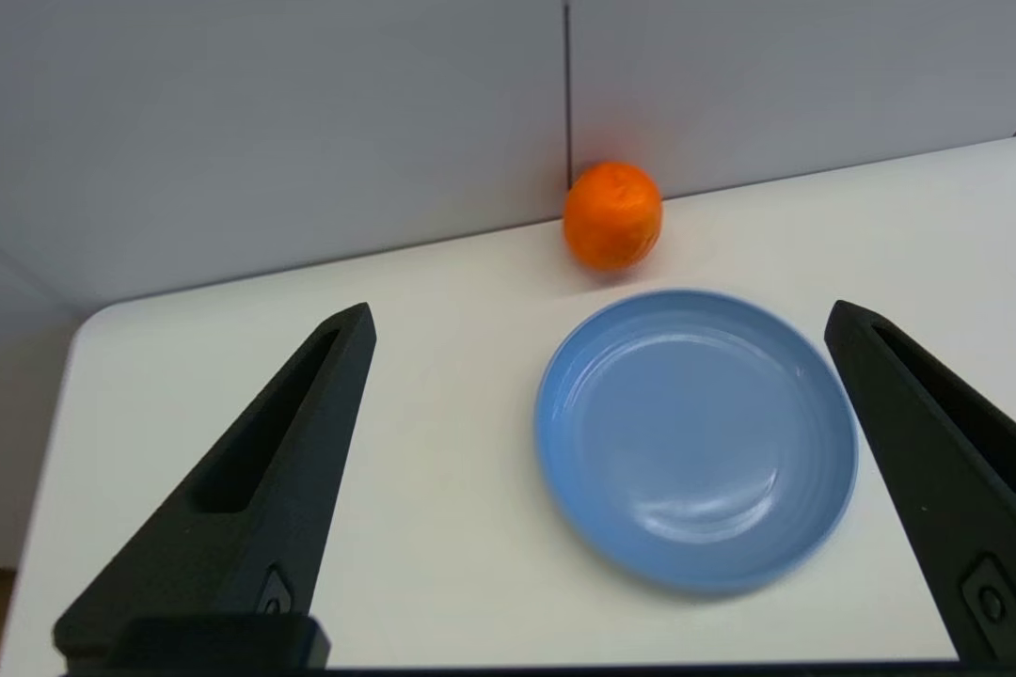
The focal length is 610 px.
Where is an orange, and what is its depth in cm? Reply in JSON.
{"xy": [613, 215], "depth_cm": 42.2}
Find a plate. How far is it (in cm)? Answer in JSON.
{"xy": [695, 436], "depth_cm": 40.0}
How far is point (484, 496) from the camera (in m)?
0.386
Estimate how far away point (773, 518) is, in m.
0.368
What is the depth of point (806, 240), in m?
0.487
